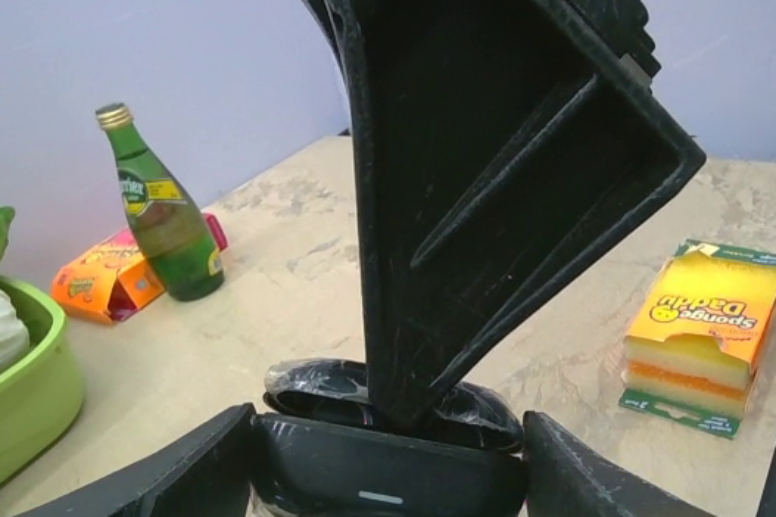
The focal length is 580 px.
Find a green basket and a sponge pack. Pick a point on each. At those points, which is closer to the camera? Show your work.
Green basket: pixel (19, 411), depth ≈ 39.8 cm
Sponge pack: pixel (700, 330), depth ≈ 33.6 cm
Depths: 33.6 < 39.8
Answer: sponge pack
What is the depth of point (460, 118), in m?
0.102
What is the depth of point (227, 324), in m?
0.529
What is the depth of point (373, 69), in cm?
9.7
